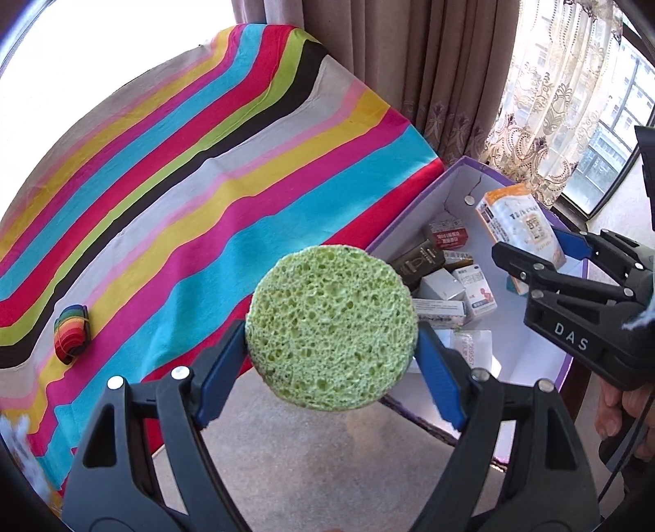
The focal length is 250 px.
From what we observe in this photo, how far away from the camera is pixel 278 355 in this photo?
9.9cm

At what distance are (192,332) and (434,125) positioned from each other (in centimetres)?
95.9

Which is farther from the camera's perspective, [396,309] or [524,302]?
[524,302]

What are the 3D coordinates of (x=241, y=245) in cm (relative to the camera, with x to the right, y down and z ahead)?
(-8.7, -1.2, 23.4)

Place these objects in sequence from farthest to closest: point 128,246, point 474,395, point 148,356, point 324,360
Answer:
point 128,246
point 148,356
point 324,360
point 474,395

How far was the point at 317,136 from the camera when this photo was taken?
334 millimetres

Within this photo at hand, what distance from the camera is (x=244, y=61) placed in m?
0.36

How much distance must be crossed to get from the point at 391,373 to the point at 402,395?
0.618 ft

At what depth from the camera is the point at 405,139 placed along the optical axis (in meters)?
0.32

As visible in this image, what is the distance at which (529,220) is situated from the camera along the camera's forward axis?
5.16 inches

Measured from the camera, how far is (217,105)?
375 millimetres

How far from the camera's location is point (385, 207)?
0.847ft

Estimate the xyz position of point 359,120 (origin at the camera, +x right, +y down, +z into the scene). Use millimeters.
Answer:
(42, -207, 341)

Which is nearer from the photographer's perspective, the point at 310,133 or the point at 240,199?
the point at 240,199

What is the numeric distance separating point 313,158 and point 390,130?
0.409 feet

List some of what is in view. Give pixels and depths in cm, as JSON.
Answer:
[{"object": "round green sponge", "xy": [332, 325], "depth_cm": 10.2}, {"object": "striped table", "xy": [205, 184], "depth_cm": 29.3}, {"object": "box", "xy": [409, 229], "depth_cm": 28.5}]

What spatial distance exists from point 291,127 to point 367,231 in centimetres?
22.3

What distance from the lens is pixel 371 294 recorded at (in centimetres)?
10.6
